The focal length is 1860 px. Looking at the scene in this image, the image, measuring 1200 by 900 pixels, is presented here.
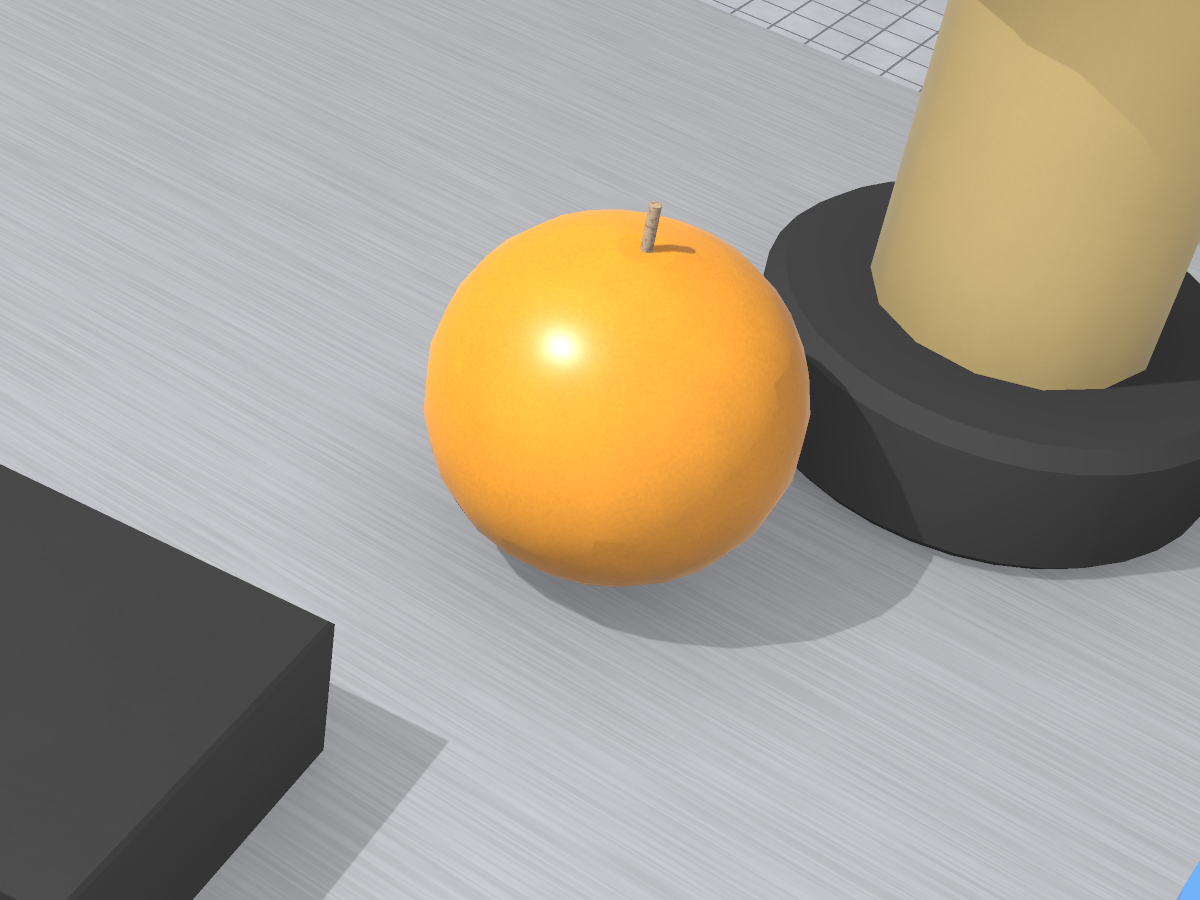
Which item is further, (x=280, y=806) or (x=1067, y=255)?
(x=1067, y=255)

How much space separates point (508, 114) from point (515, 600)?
20.6 centimetres

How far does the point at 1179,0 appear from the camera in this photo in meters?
0.356

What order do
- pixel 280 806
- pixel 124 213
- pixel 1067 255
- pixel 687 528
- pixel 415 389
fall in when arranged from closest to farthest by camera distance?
1. pixel 280 806
2. pixel 687 528
3. pixel 1067 255
4. pixel 415 389
5. pixel 124 213

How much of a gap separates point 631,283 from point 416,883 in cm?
11.7

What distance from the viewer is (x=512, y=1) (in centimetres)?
60.5

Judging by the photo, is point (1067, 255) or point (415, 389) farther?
point (415, 389)

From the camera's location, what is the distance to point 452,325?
0.367 metres

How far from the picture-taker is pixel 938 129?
15.77 inches

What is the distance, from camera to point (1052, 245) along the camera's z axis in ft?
1.287

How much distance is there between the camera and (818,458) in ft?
1.385

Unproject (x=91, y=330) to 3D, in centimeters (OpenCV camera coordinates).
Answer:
(-11.9, -2.8, 43.5)

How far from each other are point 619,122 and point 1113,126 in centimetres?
20.6

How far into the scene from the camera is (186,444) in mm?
409

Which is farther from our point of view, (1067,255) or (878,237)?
(878,237)

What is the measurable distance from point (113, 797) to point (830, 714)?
0.149m

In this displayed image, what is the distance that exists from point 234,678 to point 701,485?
96mm

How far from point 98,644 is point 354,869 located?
0.196 ft

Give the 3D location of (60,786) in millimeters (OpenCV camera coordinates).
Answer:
(-83, 52, 288)

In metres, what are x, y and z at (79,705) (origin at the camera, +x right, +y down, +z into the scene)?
(-0.084, 0.041, 0.301)

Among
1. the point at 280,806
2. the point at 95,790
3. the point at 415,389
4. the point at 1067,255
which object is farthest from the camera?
the point at 415,389

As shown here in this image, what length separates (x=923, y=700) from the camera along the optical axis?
1.252 ft

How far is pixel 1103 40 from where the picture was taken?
0.364 metres
